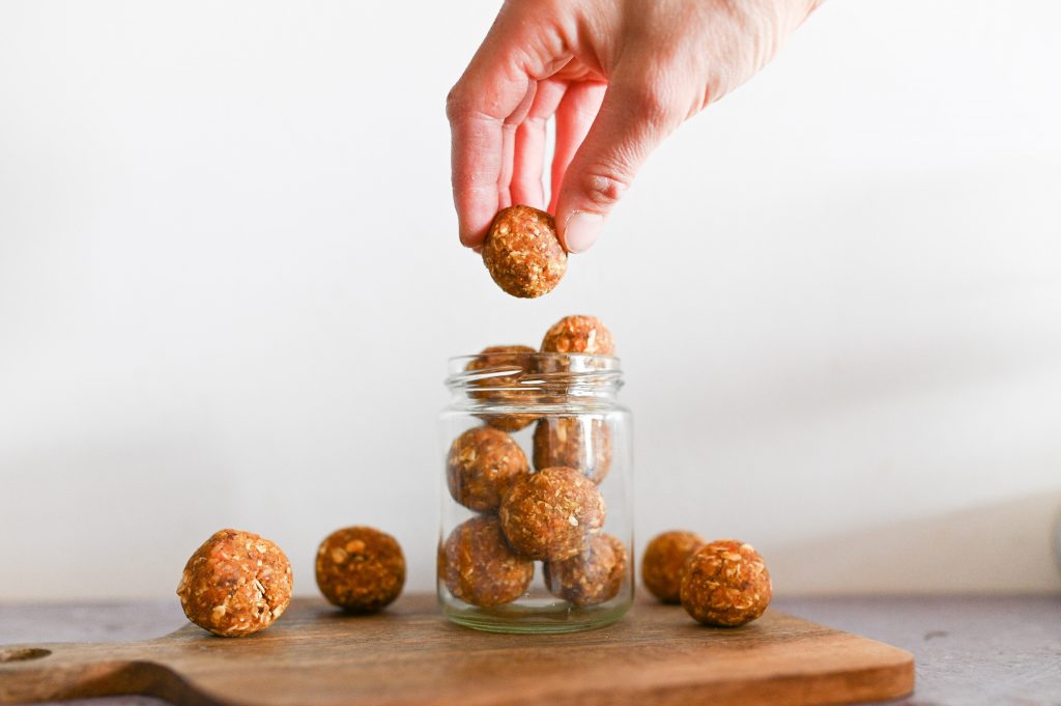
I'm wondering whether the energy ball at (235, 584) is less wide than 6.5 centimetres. yep
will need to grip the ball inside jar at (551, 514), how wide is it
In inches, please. 1.4
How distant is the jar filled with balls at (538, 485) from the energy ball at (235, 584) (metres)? 0.107
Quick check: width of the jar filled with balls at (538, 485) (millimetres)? 68
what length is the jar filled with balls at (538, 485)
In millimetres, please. 110
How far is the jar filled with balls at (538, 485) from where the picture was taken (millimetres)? 488
